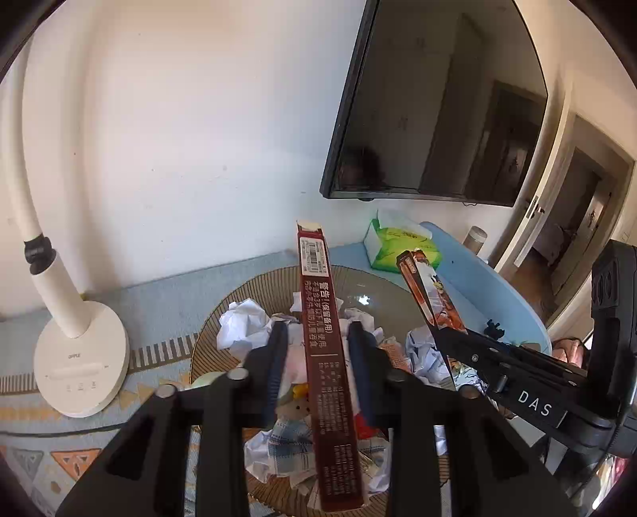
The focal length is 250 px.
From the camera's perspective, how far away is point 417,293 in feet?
0.591

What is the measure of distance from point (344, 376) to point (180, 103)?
277 mm

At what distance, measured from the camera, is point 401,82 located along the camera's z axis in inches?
7.39

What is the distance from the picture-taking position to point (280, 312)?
0.258 metres

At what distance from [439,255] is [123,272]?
20.71 inches

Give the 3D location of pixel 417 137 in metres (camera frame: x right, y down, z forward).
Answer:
(0.124, -0.155, 0.249)

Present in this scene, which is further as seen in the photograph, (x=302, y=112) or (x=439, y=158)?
(x=439, y=158)

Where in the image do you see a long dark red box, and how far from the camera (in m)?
(322,318), 0.121 m

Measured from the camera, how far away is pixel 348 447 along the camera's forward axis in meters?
0.078

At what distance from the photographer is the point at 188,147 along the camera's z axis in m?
0.221

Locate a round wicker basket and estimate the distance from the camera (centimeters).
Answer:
(223, 310), 21.0 centimeters

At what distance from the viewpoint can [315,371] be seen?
0.101 meters

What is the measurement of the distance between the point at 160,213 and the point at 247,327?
0.182m

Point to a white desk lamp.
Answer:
(75, 358)

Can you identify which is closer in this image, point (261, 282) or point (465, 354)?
point (465, 354)

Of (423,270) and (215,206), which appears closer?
(423,270)

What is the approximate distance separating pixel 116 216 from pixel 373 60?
0.319 metres

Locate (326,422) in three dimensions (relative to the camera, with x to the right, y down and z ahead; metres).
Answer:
(0.004, 0.064, 0.085)

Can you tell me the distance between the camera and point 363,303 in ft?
0.952

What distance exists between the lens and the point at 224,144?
0.797ft

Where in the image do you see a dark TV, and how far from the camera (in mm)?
[434,103], 225 mm
